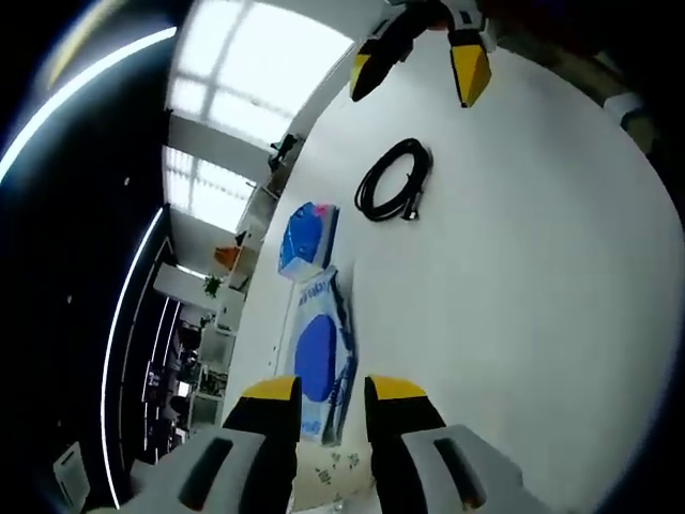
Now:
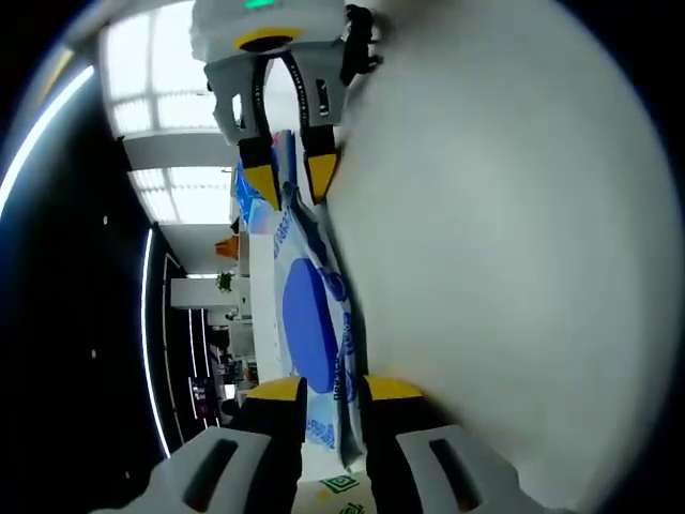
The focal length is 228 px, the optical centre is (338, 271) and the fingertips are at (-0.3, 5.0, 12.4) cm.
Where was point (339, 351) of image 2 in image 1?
[337, 377]
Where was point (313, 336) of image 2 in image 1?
[318, 370]
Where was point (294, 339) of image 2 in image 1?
[301, 371]
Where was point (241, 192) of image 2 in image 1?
[289, 246]
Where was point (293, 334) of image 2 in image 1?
[301, 369]
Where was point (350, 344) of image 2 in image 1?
[348, 372]
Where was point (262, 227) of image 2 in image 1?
[292, 273]
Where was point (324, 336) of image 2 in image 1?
[328, 370]
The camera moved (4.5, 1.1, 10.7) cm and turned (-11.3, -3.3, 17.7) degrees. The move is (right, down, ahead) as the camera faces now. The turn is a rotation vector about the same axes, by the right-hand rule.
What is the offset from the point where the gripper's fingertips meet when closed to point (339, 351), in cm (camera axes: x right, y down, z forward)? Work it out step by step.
Match in image 1: (337, 377)
Lens distortion: too large to triangulate
Depth by eye ≈ 14.0 cm
Right of the camera ≈ 0.1 cm
Down from the camera ≈ 5.1 cm
From the fingertips = (right, down, depth) − fingertips = (0.1, 5.1, 14.0) − (-0.3, 5.0, 12.4) = (0.4, 0.1, 1.6) cm
If I closed now, would that point be between the fingertips? no
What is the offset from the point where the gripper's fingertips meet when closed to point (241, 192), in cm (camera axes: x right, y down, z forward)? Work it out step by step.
Match in image 1: (289, 246)
Lens distortion: too large to triangulate
Depth by eye ≈ 27.4 cm
Right of the camera ≈ -13.2 cm
Down from the camera ≈ -10.7 cm
From the fingertips = (right, down, depth) − fingertips = (-13.2, -10.7, 27.4) − (-0.3, 5.0, 12.4) = (-12.9, -15.7, 15.0) cm
If I closed now, would that point be between the fingertips? no
